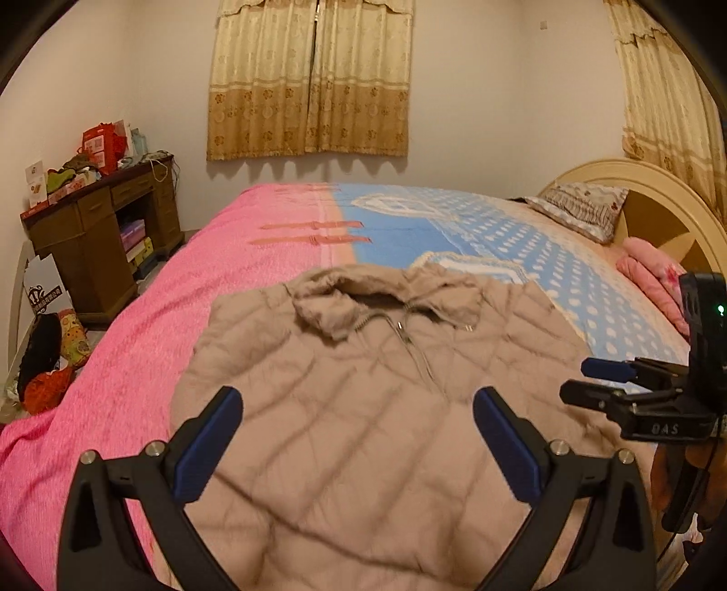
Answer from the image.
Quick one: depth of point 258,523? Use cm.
14
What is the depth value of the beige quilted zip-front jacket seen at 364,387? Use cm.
25
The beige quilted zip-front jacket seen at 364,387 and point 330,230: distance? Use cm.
49
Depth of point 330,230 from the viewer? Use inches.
26
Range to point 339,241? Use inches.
24
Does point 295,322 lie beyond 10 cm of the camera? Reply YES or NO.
YES
